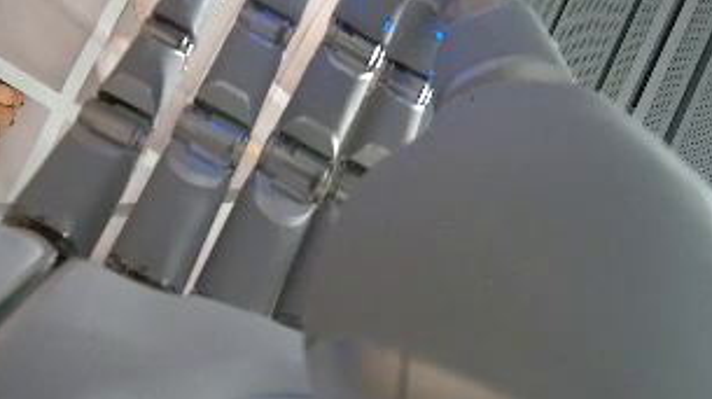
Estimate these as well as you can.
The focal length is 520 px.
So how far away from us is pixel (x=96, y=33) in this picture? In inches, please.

20.5

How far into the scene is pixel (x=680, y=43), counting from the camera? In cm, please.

144.9

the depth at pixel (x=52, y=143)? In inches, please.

20.7

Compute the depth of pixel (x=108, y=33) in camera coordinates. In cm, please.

53.0

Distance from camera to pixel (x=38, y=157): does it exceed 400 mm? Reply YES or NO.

YES

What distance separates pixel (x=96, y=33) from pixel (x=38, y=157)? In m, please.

0.143

